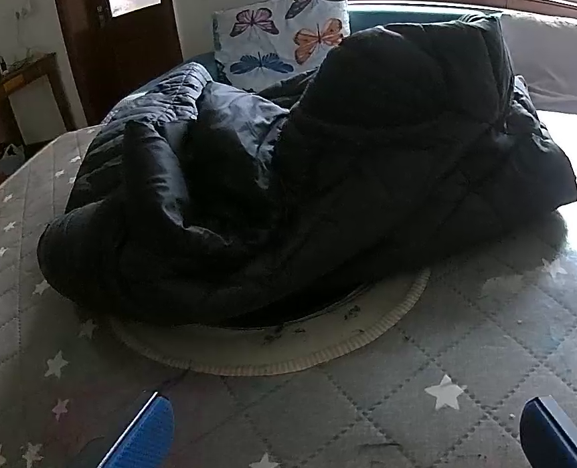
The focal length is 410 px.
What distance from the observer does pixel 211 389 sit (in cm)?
24.4

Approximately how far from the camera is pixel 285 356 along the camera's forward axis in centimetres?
25.6

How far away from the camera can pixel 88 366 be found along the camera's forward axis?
0.889 ft

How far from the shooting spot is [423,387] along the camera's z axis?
22.0 cm

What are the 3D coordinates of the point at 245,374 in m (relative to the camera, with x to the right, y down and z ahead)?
(-0.029, 0.088, 0.249)

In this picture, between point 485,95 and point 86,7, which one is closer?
point 485,95

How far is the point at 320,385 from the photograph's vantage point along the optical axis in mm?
234

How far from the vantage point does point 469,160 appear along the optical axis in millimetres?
278

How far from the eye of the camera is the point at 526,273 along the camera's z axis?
0.277 meters

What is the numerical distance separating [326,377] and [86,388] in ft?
0.570

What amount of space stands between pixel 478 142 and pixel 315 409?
21.8 centimetres

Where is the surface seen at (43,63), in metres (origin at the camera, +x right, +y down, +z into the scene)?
(-1.554, -1.088, 2.075)

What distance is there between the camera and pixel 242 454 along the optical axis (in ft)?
0.672

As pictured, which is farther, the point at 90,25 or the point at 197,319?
the point at 90,25

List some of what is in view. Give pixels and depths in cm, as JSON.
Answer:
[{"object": "round mat", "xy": [276, 347], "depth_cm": 26.3}]

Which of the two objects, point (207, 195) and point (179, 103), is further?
point (179, 103)

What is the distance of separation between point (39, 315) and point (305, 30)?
5.045ft

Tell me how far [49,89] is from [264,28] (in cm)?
162.5
